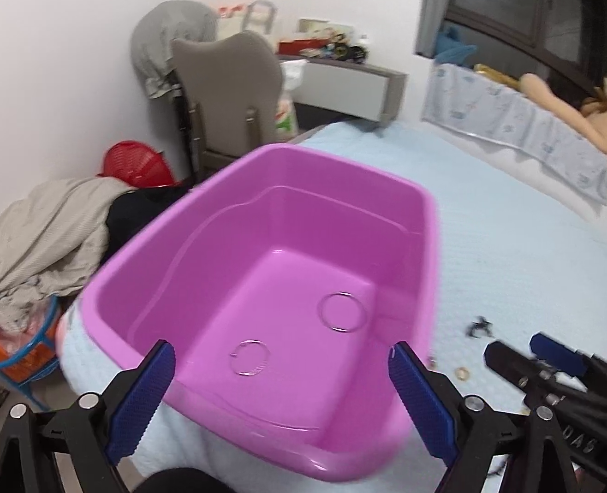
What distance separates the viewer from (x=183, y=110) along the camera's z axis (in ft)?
3.387

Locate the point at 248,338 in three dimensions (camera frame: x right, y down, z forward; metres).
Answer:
(-0.073, 0.123, 0.359)

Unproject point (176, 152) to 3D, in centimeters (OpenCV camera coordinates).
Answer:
(-67.6, -52.3, 136.8)

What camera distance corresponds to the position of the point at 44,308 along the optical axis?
1.730 ft

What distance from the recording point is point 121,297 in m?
0.198

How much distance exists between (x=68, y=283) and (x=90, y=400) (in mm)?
816

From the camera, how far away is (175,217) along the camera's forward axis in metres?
0.250

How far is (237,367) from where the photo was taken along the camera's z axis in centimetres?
32.5

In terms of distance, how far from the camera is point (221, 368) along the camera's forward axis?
0.321m

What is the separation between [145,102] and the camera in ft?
3.428

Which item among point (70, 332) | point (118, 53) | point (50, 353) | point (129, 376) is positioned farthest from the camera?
point (118, 53)

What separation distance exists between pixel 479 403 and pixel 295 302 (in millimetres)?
358

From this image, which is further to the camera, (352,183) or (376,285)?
(376,285)

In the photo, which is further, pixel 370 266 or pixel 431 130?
pixel 431 130

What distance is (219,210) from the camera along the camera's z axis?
1.049ft

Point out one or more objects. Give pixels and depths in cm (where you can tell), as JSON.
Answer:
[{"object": "pink plastic basin", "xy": [209, 252], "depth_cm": 32.1}, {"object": "grey chair", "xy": [227, 96], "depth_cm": 81.8}, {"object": "red basket", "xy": [135, 165], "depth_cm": 89.2}, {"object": "light blue bedspread", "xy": [513, 243], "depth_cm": 62.6}, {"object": "plush bear", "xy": [605, 119]}]

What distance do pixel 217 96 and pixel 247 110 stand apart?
0.437 feet

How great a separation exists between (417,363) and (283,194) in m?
0.371
